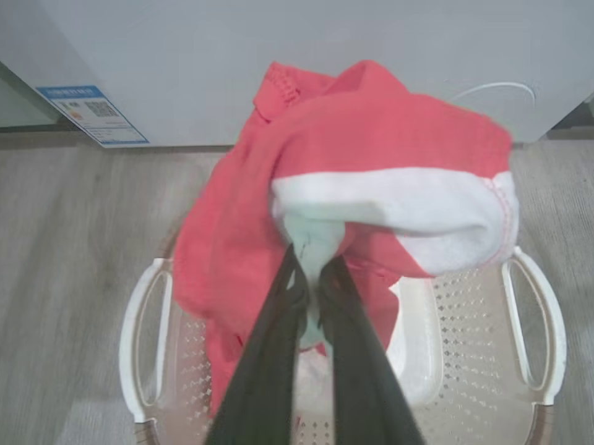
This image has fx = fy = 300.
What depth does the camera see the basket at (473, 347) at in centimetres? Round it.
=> Roughly 28 cm from the viewpoint.
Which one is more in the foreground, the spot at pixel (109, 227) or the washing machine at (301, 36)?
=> The washing machine at (301, 36) is the nearer one.
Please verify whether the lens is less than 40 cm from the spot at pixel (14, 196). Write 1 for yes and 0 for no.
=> 0
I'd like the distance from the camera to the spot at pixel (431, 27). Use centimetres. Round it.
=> Around 23 cm.
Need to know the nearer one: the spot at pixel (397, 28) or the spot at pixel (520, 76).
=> The spot at pixel (397, 28) sits closer.
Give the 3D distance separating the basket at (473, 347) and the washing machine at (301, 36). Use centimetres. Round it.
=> About 33 cm.
